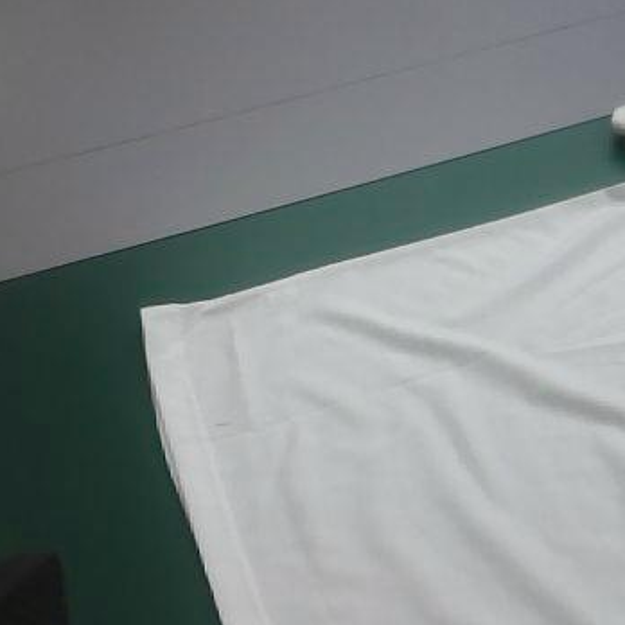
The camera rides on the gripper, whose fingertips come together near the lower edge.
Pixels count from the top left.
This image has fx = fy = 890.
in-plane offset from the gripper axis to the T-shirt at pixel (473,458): Right by 4.8 centimetres; down by 14.2 centimetres.
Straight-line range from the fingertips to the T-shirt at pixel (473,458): 37.1 centimetres.
